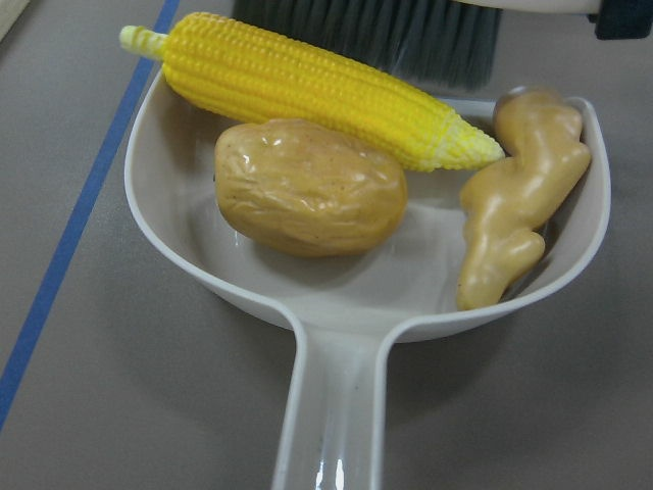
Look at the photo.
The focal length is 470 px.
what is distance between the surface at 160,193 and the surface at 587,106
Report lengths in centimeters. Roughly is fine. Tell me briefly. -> Going straight from the surface at 160,193 to the surface at 587,106 covers 22 cm.
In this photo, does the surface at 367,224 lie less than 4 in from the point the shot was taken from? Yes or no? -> No
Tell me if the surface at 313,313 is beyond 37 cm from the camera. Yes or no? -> No
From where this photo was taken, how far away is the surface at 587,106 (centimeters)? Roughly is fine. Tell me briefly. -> The distance from the camera to the surface at 587,106 is 24 cm.
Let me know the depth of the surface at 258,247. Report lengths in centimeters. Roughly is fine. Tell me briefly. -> Looking through the camera, the surface at 258,247 is about 25 cm away.
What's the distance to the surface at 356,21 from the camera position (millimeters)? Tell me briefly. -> The surface at 356,21 appears at a camera distance of 257 mm.
